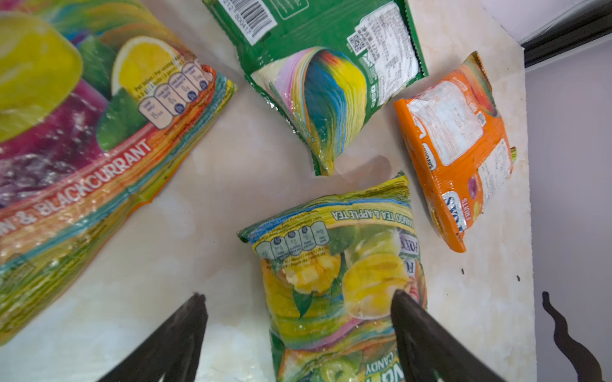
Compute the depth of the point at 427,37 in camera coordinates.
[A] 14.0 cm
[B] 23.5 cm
[B]
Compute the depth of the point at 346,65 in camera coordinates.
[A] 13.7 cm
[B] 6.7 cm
[A]
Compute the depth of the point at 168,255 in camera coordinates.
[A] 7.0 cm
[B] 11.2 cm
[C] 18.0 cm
[B]
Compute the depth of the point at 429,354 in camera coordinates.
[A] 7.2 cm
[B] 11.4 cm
[A]
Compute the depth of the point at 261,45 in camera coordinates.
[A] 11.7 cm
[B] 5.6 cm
[A]
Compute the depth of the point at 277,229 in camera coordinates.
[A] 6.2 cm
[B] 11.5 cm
[B]
